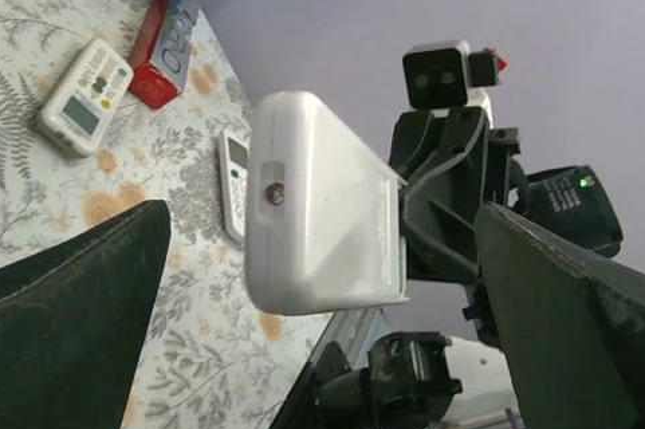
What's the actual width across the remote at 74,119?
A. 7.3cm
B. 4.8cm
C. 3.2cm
B. 4.8cm

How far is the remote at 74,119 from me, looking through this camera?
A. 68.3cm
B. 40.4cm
B. 40.4cm

